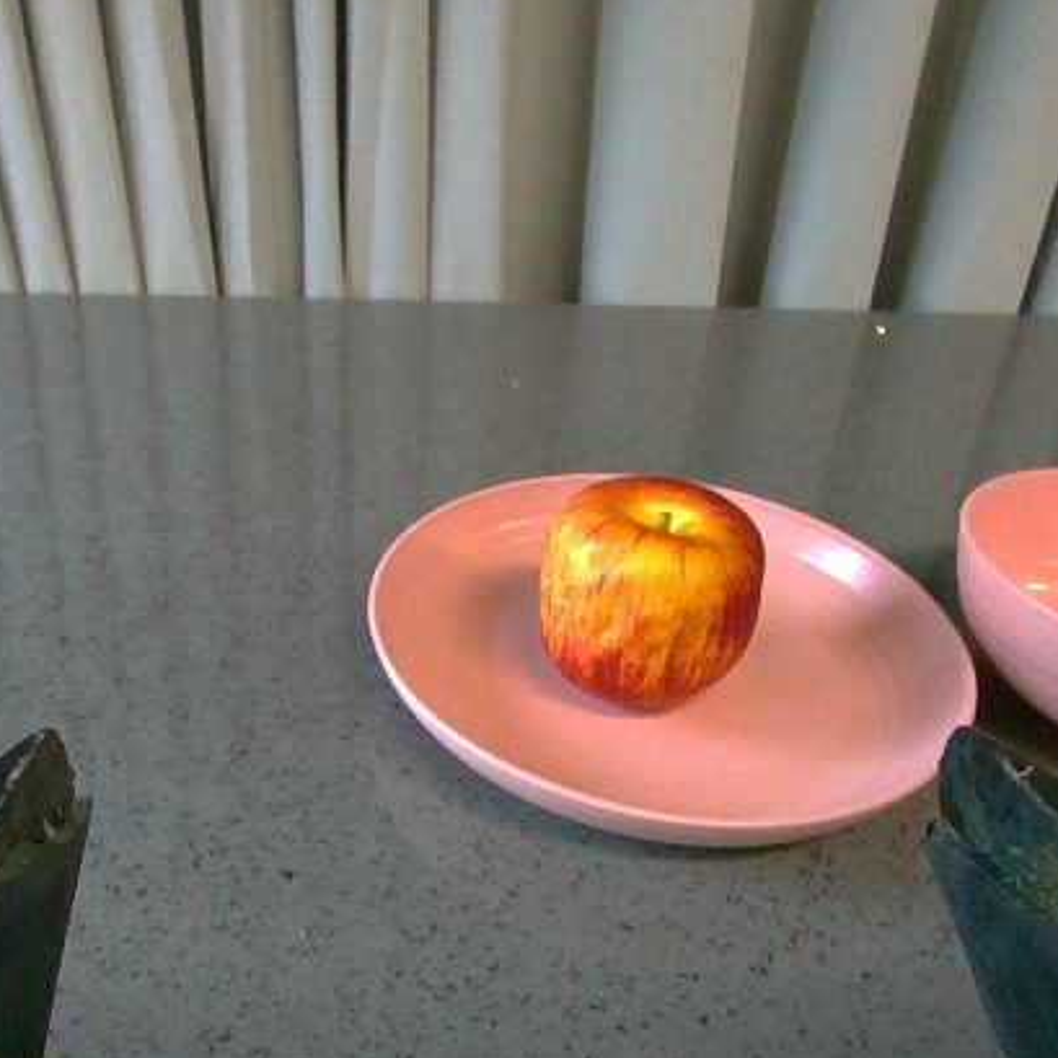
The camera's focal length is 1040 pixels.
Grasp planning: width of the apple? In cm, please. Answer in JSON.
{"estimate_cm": 6.5}

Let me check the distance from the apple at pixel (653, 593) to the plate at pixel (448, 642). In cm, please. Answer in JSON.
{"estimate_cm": 8.5}

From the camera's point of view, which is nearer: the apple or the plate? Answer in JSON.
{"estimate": "apple"}

